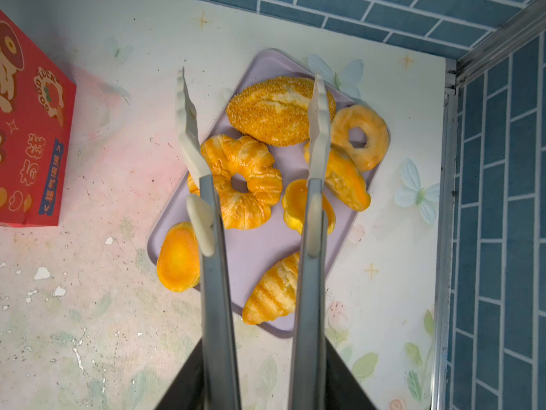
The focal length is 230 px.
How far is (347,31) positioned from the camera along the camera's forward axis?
45.9cm

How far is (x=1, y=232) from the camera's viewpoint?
30.9 cm

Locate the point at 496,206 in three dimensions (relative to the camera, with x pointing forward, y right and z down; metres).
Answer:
(0.411, 0.375, 0.003)

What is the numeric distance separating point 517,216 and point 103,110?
664mm

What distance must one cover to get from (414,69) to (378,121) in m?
0.154

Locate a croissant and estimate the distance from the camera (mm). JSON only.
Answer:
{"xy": [272, 290], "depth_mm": 318}

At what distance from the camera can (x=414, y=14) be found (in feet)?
1.379

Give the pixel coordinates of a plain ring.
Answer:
(361, 137)

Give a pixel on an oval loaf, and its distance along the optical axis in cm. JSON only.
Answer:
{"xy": [277, 110], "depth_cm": 33.5}

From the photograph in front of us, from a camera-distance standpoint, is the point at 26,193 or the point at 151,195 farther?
the point at 151,195

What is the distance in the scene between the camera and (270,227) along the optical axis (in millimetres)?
374

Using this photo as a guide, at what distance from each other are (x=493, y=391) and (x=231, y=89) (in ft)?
2.015

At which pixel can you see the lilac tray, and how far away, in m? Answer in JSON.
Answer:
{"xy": [256, 248], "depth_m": 0.365}

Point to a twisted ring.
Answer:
(242, 181)

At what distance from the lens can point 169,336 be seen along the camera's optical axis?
33.1cm

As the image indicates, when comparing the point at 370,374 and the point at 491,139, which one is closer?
the point at 370,374

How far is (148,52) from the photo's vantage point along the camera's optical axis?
14.91 inches

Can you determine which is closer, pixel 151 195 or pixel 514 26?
pixel 151 195

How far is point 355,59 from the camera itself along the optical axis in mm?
440

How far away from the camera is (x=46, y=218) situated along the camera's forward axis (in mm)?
298

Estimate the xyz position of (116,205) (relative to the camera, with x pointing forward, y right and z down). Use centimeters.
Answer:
(34.1, -24.1, 0.1)

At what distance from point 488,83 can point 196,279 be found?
0.620m
